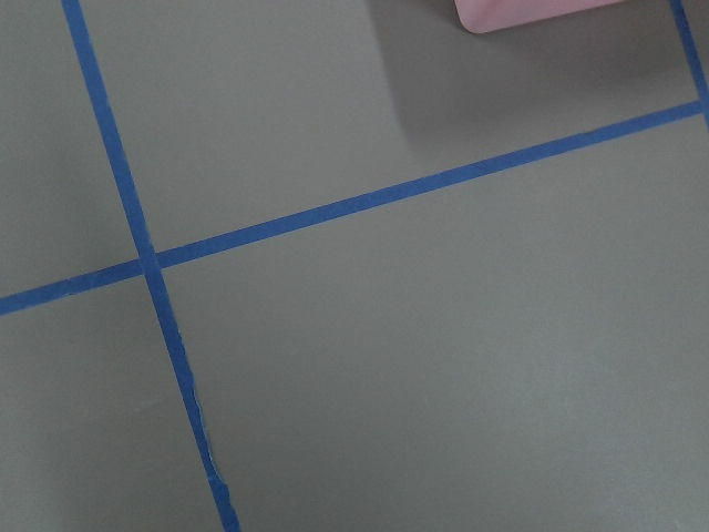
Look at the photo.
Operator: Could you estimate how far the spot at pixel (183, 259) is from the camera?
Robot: 320mm.
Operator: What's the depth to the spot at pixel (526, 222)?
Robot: 351mm.
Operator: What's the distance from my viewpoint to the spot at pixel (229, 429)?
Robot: 323mm.
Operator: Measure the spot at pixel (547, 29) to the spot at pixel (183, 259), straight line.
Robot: 290mm.
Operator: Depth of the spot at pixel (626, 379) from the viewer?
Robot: 360mm.
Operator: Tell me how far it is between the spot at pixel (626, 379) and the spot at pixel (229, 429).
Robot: 272mm.
